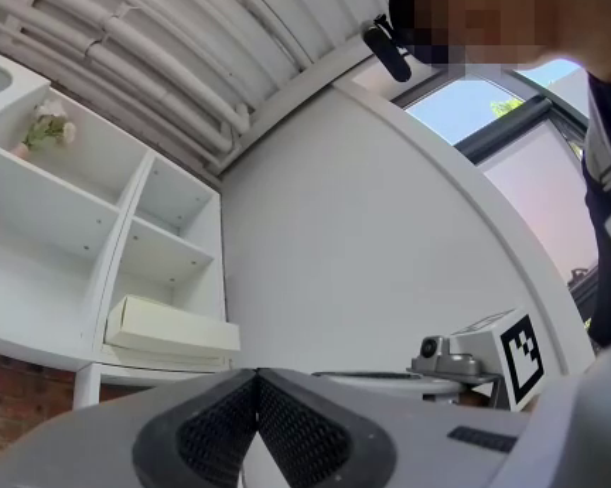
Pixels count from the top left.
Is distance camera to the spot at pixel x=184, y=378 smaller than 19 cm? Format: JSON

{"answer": false}

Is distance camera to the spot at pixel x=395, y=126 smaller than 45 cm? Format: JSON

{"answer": false}

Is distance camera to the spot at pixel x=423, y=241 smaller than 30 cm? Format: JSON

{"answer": false}

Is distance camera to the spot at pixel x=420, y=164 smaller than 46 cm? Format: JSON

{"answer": false}

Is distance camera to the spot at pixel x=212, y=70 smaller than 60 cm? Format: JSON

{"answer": false}

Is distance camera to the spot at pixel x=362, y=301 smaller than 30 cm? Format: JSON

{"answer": false}

